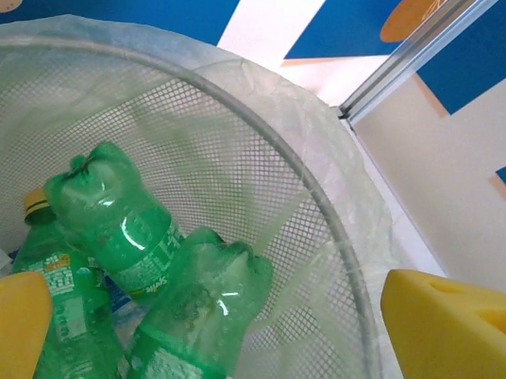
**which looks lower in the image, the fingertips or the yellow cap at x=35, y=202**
The fingertips.

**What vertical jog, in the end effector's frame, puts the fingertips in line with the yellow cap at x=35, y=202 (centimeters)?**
Down 8.2 cm.

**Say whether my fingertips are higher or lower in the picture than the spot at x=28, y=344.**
Higher.

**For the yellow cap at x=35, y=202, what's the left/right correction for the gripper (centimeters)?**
Left 13.3 cm.

